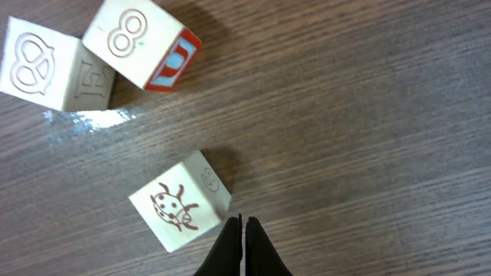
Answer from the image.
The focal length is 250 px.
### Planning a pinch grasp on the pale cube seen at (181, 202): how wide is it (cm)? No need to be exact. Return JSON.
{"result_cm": 4}

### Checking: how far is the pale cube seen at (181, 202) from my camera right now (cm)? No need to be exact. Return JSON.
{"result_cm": 10}

